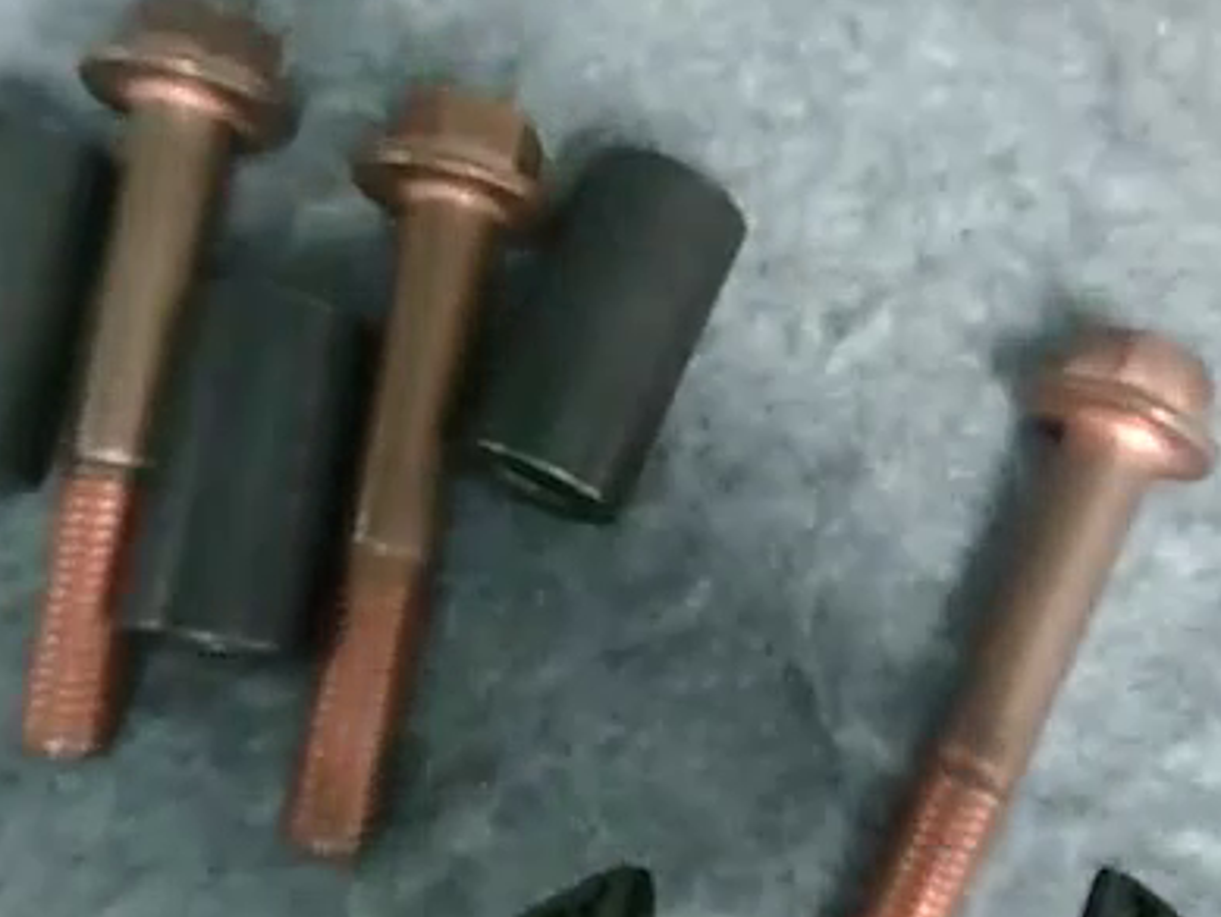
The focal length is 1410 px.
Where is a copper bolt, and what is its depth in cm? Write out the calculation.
Pixel: (1125, 400)
Edge pixels: (863, 902), (1168, 342)
Span in the image = √((1168 - 863)² + (902 - 342)²) = 638 px
Real span ≈ 6.1 cm
Depth = focal length · real span / span in the image = 1410 · 6.1 / 638 = 13.5 cm
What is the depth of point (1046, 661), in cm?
13.7
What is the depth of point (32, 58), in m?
0.147
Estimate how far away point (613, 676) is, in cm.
14.2
